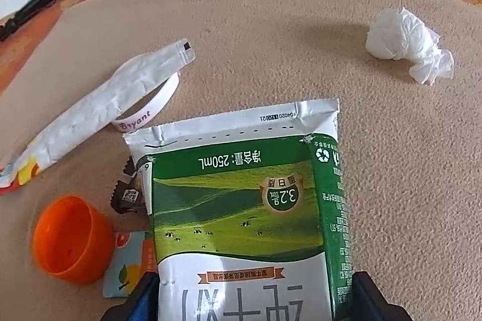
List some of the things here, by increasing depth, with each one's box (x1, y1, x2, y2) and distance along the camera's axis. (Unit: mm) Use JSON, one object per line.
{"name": "orange plastic cup", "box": [33, 195, 115, 285], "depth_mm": 149}
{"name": "small brown wrapper", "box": [110, 157, 145, 214], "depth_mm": 156}
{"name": "crumpled white tissue", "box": [366, 8, 454, 85], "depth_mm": 167}
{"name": "white wristband", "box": [111, 73, 179, 133], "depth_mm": 184}

